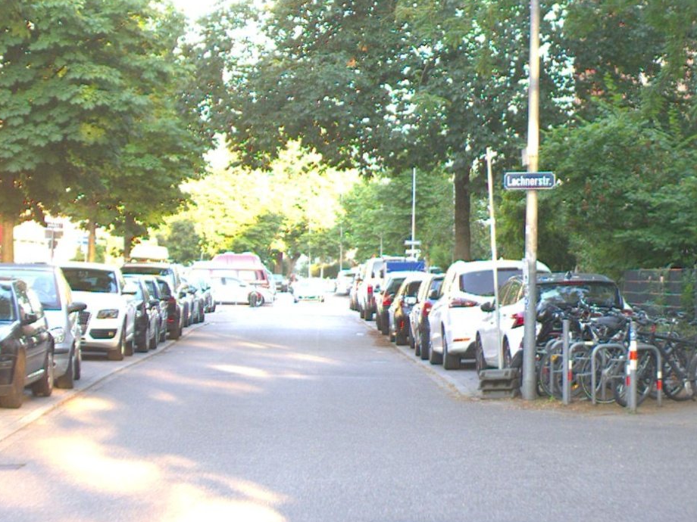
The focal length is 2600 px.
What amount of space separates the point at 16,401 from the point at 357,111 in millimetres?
29691

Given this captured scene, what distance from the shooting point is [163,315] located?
47753 mm

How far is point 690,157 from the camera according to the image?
48660mm

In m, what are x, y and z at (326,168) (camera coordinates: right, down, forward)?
(-0.47, -1.98, 55.97)

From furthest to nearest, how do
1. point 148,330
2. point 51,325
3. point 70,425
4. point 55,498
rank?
point 148,330
point 51,325
point 70,425
point 55,498

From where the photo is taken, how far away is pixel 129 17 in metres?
46.3

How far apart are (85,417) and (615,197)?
74.2 feet

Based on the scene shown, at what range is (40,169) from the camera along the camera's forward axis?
48161 mm

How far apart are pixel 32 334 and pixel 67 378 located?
9.83ft

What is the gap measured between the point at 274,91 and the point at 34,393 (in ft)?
98.1

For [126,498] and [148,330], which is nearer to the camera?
[126,498]

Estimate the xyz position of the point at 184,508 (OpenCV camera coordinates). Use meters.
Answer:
(-0.97, 1.46, 15.35)

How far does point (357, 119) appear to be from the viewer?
198 feet

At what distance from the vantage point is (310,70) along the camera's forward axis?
55.7m

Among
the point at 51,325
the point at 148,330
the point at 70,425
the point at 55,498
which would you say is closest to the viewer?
the point at 55,498

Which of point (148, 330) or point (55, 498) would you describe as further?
point (148, 330)

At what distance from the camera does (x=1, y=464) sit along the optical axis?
1992cm

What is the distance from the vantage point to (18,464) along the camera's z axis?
1997 cm

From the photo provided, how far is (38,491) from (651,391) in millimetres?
12998

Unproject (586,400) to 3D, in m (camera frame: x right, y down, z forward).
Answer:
(2.69, 1.56, 29.22)

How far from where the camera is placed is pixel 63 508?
15511mm

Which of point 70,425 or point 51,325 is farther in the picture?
point 51,325

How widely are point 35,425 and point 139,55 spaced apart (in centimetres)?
2537
